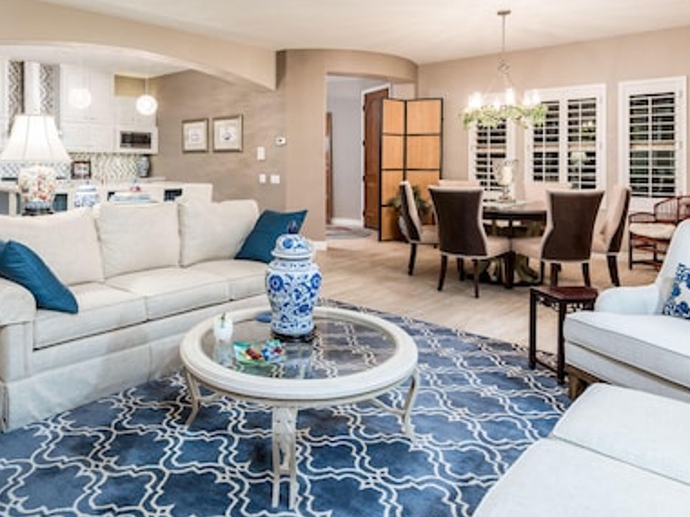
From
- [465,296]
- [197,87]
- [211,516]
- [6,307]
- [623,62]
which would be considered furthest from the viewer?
[197,87]

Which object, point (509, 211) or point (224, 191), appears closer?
point (509, 211)

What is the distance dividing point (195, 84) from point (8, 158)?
208 inches

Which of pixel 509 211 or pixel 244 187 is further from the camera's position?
pixel 244 187

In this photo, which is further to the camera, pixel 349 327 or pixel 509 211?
pixel 509 211

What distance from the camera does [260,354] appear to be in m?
2.21

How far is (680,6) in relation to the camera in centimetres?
559

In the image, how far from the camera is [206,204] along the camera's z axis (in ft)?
12.5

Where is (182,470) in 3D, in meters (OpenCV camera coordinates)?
(-0.63, 0.81, 2.09)

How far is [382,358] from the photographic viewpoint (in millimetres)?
2268

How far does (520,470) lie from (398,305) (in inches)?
127

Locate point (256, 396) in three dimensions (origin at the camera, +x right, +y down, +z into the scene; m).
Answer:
(-0.31, 0.47, 1.89)

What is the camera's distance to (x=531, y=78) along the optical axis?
7.39 m

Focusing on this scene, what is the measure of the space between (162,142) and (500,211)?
5871mm

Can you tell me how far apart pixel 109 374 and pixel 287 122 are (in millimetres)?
5059

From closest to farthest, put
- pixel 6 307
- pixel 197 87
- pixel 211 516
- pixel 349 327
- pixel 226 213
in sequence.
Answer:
pixel 211 516 → pixel 6 307 → pixel 349 327 → pixel 226 213 → pixel 197 87

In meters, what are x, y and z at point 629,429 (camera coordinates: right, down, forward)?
(0.79, 0.47, 1.72)

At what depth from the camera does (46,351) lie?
236cm

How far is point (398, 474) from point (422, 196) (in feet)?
20.3

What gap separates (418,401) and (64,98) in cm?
688

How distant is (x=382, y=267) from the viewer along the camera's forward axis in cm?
640

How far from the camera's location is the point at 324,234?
7.41 m

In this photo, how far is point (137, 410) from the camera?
8.33ft
